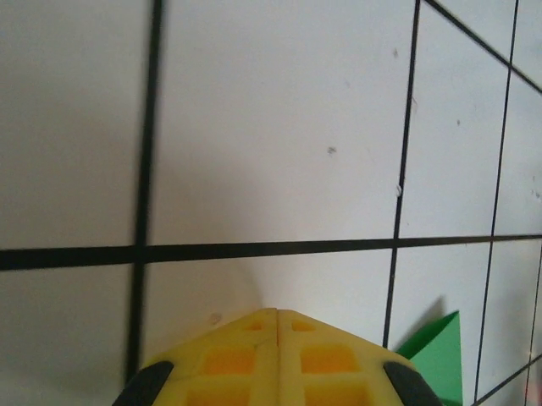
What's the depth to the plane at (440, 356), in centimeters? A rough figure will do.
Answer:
15 centimeters
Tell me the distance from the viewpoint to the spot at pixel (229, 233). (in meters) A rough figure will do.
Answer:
0.09 meters
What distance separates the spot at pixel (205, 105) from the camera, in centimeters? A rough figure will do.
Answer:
8 centimeters
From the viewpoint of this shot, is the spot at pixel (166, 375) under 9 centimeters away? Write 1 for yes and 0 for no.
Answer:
1
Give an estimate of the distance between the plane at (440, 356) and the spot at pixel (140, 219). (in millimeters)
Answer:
150 millimeters
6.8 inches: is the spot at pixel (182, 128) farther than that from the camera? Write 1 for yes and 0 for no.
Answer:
0
